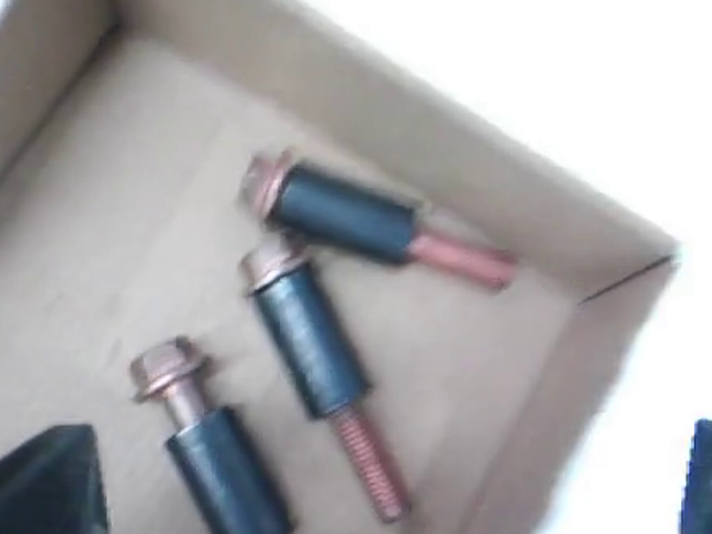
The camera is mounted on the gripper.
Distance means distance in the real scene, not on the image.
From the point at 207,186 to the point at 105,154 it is 2.5 cm.
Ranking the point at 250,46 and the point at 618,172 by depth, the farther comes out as the point at 618,172.
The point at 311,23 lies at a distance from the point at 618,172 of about 10.2 cm.
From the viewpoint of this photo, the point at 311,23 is 15.9 cm away.
